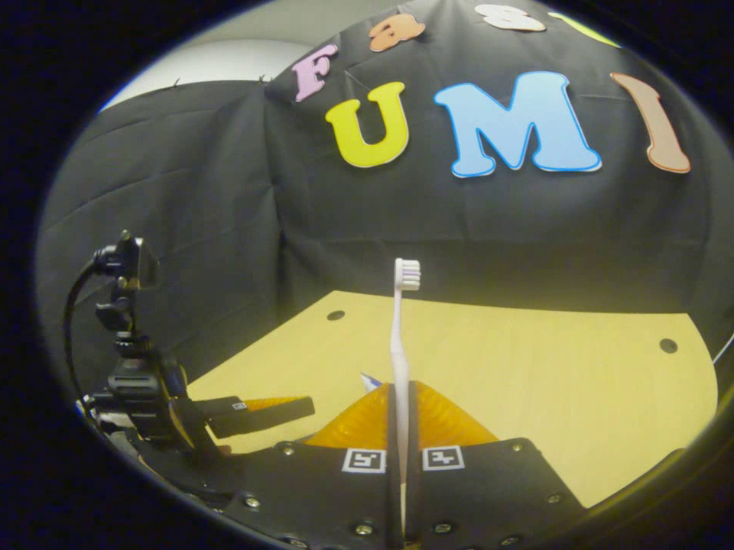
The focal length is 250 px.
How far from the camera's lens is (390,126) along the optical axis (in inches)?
22.50

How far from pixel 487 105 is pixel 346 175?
0.482 meters

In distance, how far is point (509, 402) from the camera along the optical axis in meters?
0.261

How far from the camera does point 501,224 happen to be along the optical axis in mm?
478

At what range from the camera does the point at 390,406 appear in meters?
0.109

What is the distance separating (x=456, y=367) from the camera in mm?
376

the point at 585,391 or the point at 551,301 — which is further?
the point at 551,301

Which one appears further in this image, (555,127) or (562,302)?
(562,302)

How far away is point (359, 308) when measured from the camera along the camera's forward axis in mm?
672

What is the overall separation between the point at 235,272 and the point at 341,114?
2.479 ft

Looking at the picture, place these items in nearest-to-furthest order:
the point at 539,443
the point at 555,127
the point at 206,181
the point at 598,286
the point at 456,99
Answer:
1. the point at 539,443
2. the point at 555,127
3. the point at 598,286
4. the point at 456,99
5. the point at 206,181

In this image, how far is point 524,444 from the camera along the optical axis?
0.174 ft

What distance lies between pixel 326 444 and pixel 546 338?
18.35 inches

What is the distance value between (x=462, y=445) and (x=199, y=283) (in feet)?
3.338

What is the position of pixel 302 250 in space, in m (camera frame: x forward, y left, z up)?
(0.937, 0.255, 0.107)

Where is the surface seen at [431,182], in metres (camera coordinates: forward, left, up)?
(0.563, -0.156, 0.266)

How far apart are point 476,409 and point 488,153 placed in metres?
0.565

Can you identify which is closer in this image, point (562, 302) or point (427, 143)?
point (562, 302)

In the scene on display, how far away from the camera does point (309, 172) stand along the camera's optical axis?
80.9cm

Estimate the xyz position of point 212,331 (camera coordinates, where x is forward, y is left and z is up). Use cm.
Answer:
(83.8, 64.7, -24.9)

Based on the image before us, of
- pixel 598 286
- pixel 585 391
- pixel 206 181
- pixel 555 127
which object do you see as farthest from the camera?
pixel 206 181

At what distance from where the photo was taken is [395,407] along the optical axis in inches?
4.27

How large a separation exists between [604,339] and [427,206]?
0.547 meters
